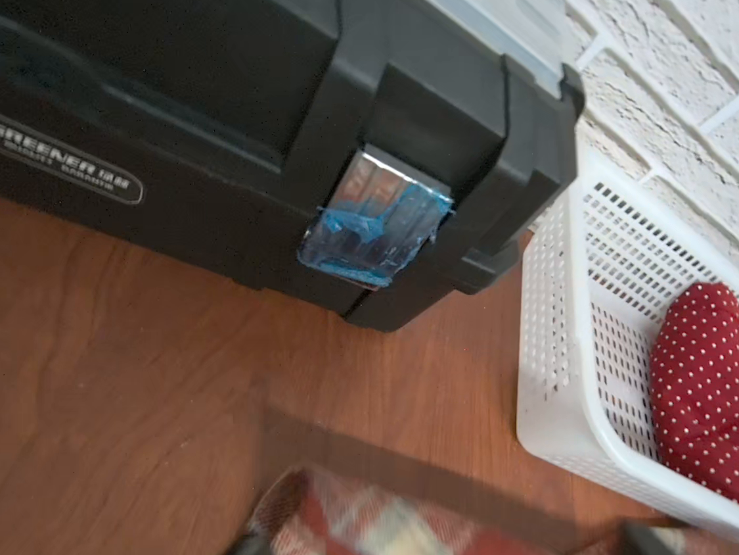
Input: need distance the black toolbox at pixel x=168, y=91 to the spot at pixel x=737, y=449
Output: Somewhere around 47 centimetres.
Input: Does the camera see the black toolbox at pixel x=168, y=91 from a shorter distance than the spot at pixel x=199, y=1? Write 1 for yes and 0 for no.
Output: 0
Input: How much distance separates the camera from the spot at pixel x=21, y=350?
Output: The camera is 23 centimetres from the spot at pixel x=21, y=350.
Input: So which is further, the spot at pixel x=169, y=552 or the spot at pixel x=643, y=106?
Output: The spot at pixel x=643, y=106 sits farther back.
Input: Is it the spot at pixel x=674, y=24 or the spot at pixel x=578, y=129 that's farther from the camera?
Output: That's the spot at pixel x=578, y=129.
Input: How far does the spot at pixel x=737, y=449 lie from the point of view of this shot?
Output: 33 centimetres from the camera.
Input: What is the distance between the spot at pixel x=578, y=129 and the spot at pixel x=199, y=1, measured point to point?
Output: Approximately 36 centimetres.
